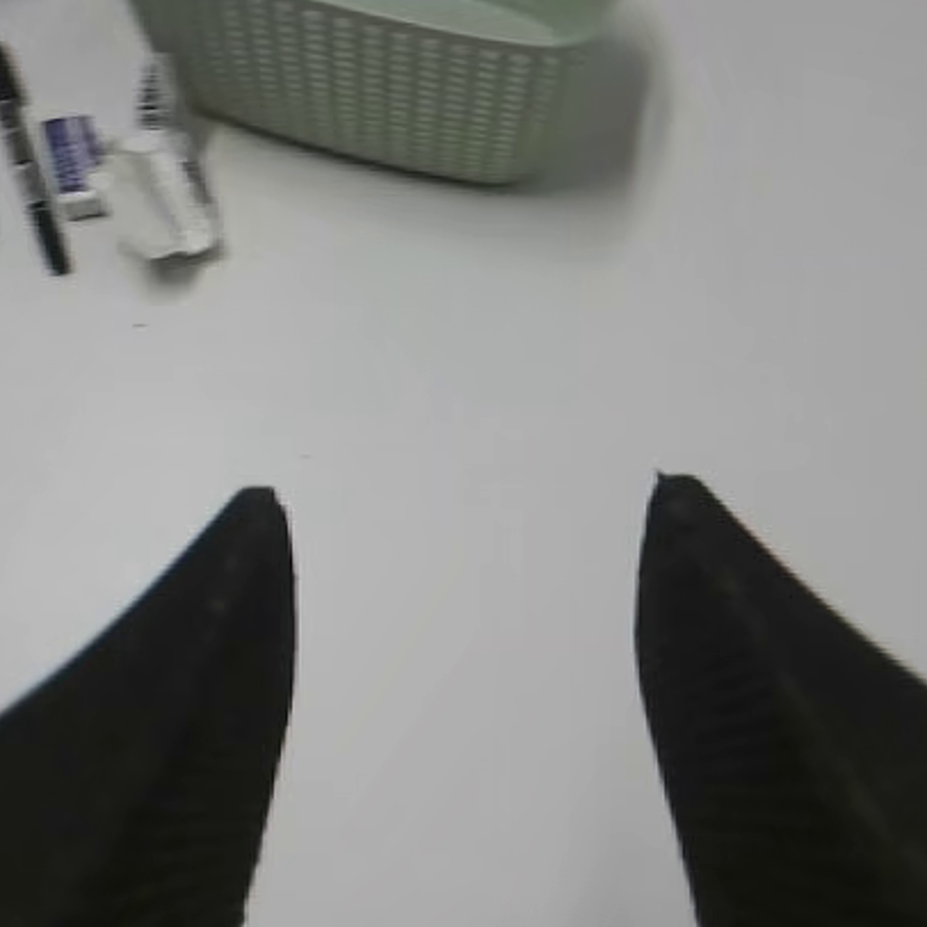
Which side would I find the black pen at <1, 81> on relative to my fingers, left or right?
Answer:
left
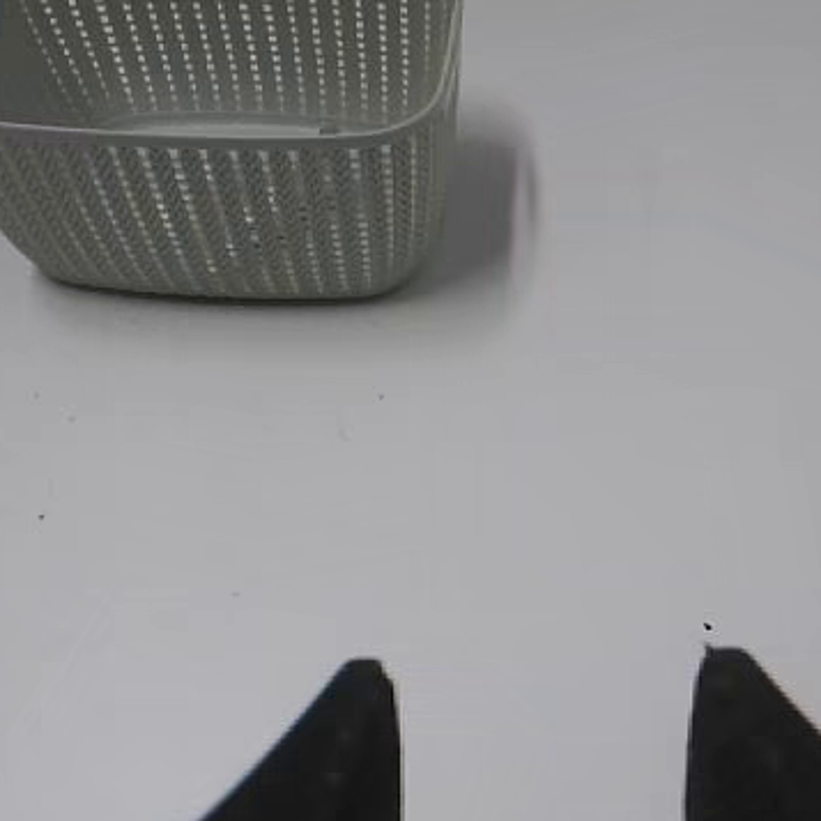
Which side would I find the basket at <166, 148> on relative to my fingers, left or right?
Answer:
left
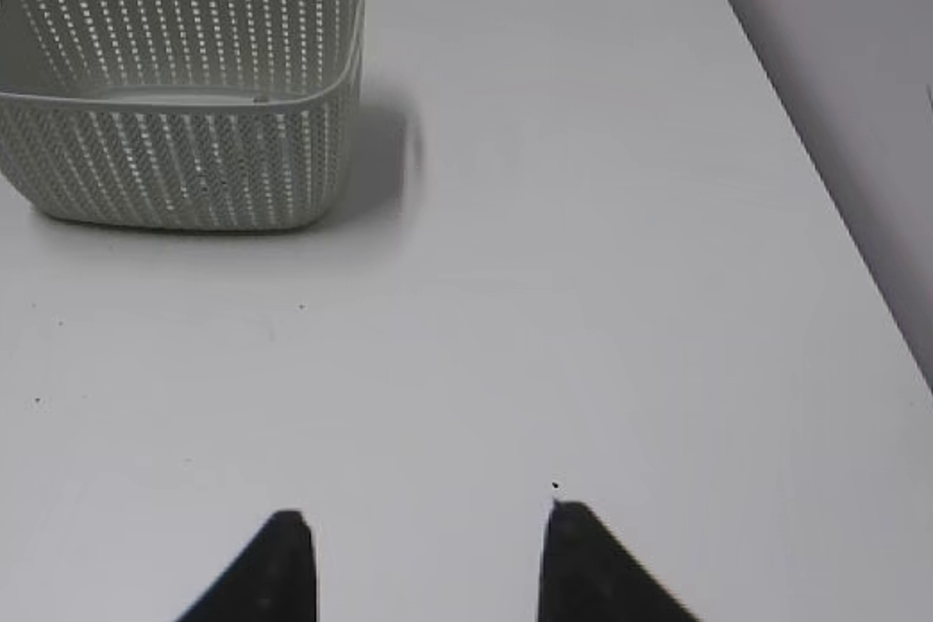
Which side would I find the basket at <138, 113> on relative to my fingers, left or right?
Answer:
left
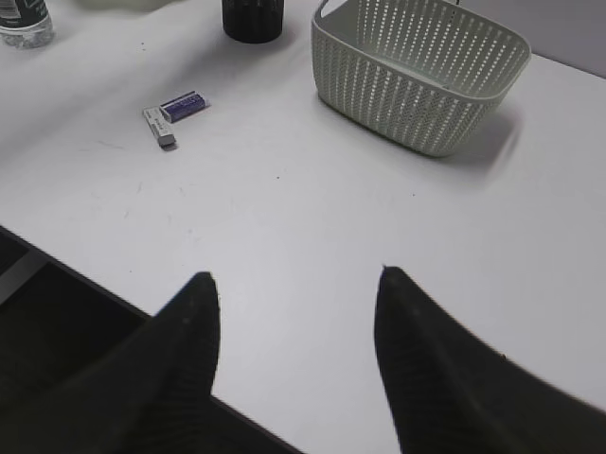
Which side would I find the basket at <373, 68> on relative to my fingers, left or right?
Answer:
right
